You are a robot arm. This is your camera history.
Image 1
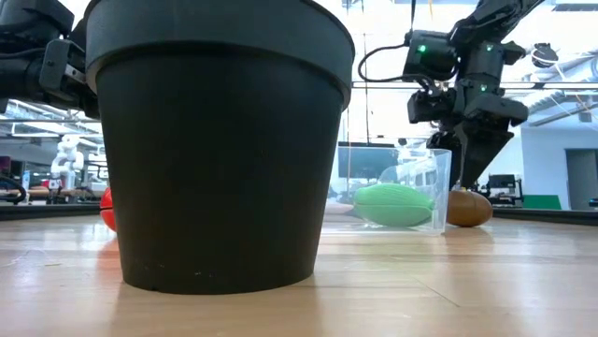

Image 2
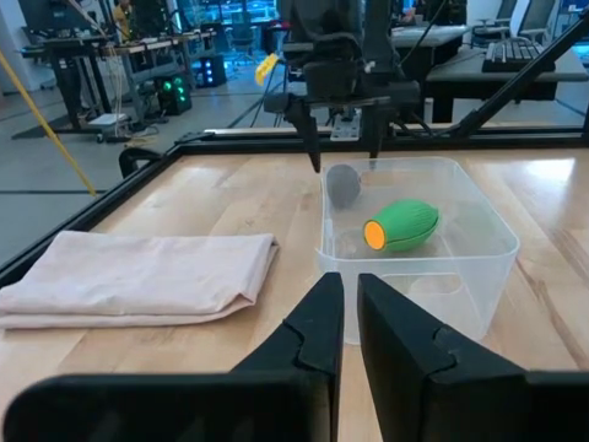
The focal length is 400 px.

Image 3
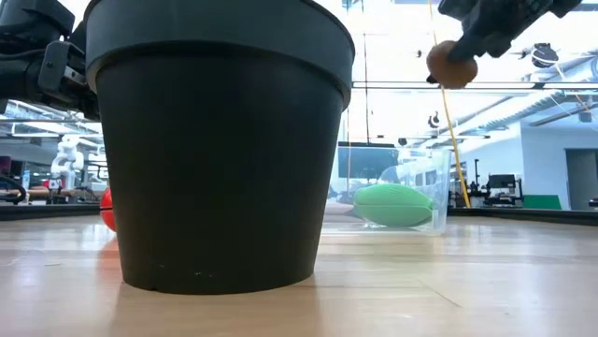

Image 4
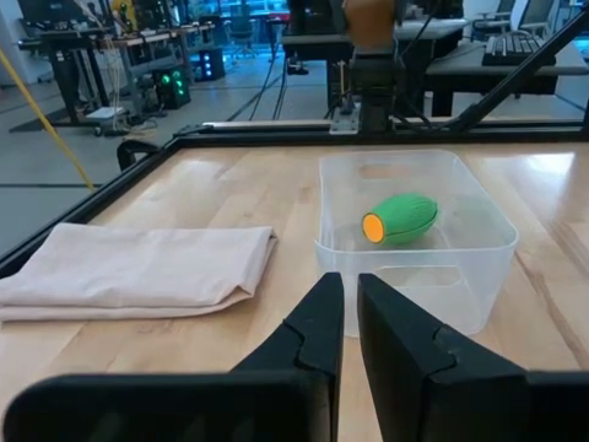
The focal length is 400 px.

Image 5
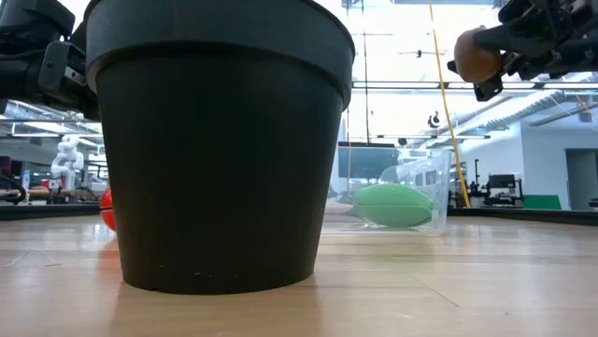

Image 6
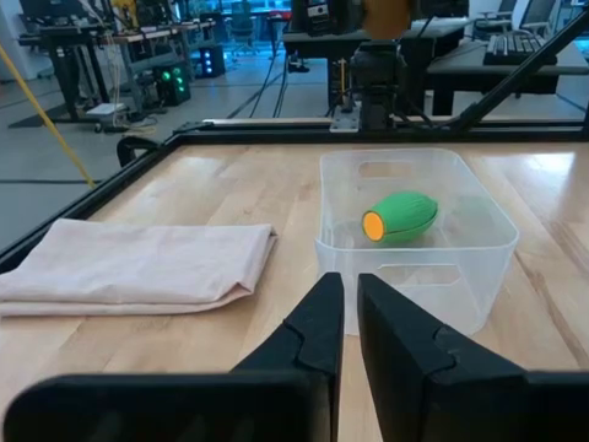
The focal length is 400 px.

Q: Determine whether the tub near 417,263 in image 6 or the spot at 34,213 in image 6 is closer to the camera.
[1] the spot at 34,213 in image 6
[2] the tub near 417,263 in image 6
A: 2
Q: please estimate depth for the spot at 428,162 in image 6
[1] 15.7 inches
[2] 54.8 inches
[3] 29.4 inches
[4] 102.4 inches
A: 1
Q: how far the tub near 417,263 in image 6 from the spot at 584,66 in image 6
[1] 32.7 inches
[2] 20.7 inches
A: 1
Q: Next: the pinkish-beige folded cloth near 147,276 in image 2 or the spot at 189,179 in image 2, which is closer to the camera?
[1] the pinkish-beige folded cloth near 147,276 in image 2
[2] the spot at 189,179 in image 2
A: 1
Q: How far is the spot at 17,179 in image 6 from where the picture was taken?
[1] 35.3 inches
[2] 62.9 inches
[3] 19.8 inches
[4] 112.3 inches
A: 4
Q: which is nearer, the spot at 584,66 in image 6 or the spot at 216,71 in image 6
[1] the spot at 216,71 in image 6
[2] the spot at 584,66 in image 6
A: 2
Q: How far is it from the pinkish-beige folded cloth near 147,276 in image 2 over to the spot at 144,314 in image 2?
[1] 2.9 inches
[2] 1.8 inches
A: 2
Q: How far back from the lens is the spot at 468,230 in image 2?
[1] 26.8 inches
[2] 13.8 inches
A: 2
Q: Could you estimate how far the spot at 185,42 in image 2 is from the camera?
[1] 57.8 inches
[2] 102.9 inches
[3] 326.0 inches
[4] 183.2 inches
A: 4
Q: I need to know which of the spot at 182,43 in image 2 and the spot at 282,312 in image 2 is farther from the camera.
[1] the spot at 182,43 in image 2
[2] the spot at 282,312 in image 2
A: 1
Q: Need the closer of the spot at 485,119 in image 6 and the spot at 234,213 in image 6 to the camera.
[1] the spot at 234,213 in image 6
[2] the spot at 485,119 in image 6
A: 1
